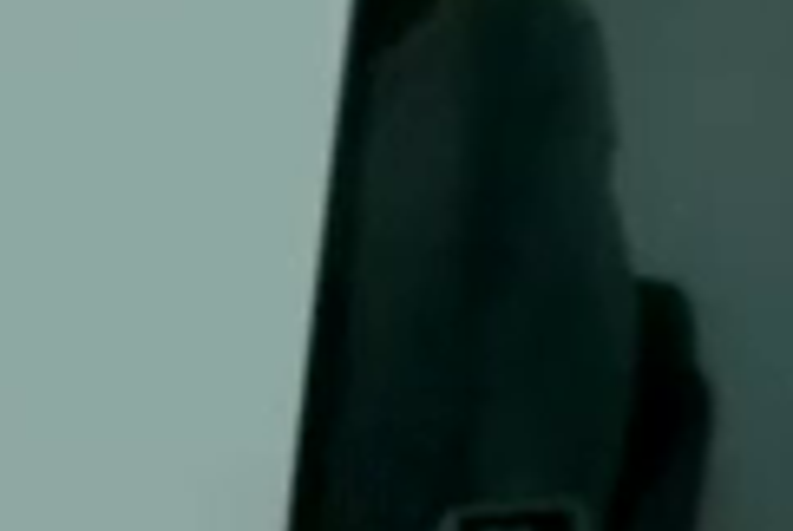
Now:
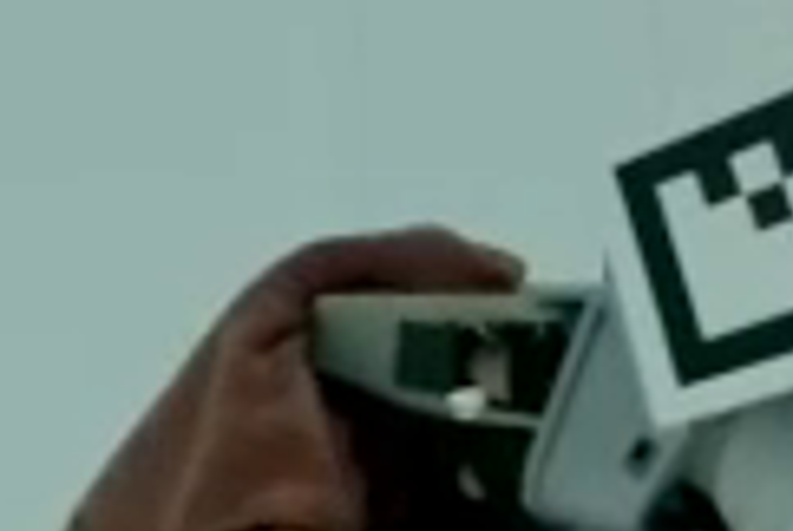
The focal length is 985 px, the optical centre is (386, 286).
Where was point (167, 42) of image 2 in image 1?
out of view
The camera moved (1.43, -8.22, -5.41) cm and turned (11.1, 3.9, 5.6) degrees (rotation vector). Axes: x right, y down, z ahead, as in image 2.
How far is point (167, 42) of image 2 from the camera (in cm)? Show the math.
Same point in image 1: out of view, so can't triangulate
Depth by eye ≈ 64.2 cm
